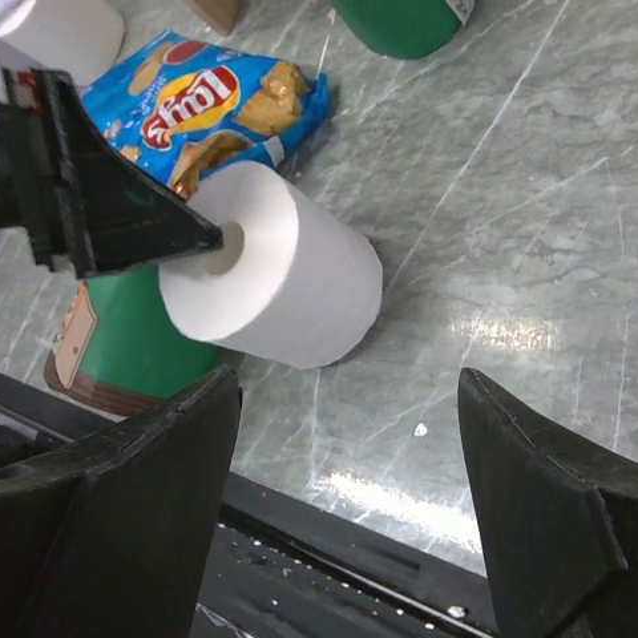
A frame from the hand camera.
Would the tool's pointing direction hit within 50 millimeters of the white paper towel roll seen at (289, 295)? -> No
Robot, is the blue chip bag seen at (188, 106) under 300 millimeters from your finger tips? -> No
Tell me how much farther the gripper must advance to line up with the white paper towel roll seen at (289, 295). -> 111 millimeters
